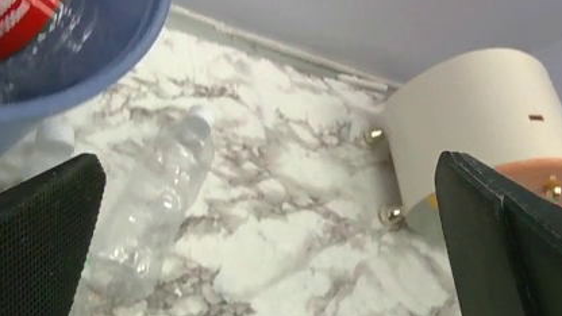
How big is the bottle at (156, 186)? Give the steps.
Physical span: about 19.9 cm
Edge pixels: (104, 299), (192, 109)
Apparent span = sqrt((192 - 104)^2 + (299 - 109)^2) = 209 px
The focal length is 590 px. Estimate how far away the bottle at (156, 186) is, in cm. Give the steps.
Depth = focal length * physical span / apparent span = 590 * 19.9 / 209 = 56.2 cm
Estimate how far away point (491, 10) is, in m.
0.886
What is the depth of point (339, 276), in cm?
70.0
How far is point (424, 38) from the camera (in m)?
0.917
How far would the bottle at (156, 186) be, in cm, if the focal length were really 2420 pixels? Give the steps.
Depth = focal length * physical span / apparent span = 2420 * 19.9 / 209 = 230.4 cm
